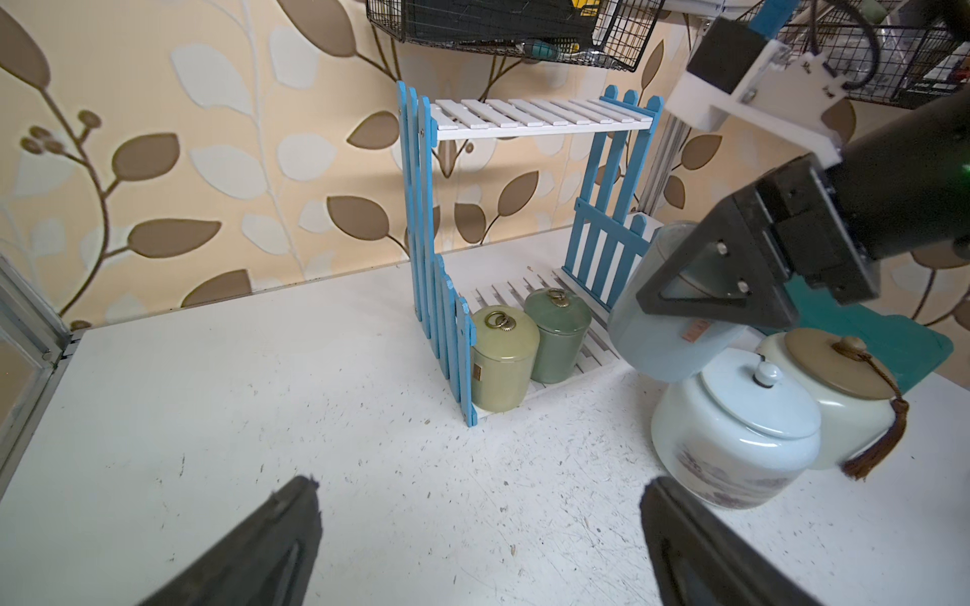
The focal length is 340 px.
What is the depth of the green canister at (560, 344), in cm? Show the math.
Real span ≈ 10.6 cm
Opposite edges: (554, 288), (565, 379)
Span in pixels = √((565 - 554)² + (379 - 288)²) = 92 px
Depth = focal length × real span / span in pixels = 340 × 10.6 / 92 = 39.2 cm
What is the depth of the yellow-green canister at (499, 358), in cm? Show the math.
Real span ≈ 6.7 cm
Opposite edges: (471, 358), (535, 358)
Span in pixels = 535 - 471 = 64 px
Depth = focal length × real span / span in pixels = 340 × 6.7 / 64 = 35.6 cm
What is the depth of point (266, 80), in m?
0.437
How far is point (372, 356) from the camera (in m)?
0.458
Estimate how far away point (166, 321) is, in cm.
48.0
